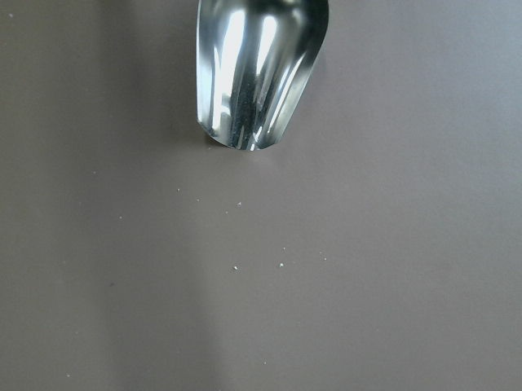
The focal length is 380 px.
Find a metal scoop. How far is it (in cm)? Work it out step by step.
Pixel: (258, 45)
Edges: (197, 75), (309, 75)
Size in the image = 309 − 197 = 112 px
Actual size ≈ 8.4 cm
Distance from the camera = focal length × actual size / size in the image = 380 × 8.4 / 112 = 28.5 cm
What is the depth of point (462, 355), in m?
0.33
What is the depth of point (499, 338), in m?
0.33
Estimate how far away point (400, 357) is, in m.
0.33
